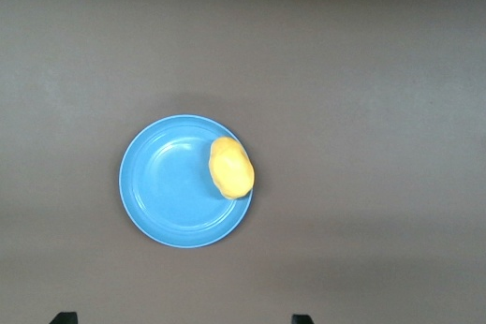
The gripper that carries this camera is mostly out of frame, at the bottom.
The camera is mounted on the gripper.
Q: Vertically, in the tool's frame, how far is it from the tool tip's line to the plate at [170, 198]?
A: I'd say 2 millimetres up.
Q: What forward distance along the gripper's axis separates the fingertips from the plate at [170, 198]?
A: 400 millimetres or so.
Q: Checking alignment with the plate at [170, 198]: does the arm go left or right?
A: Looks like left.
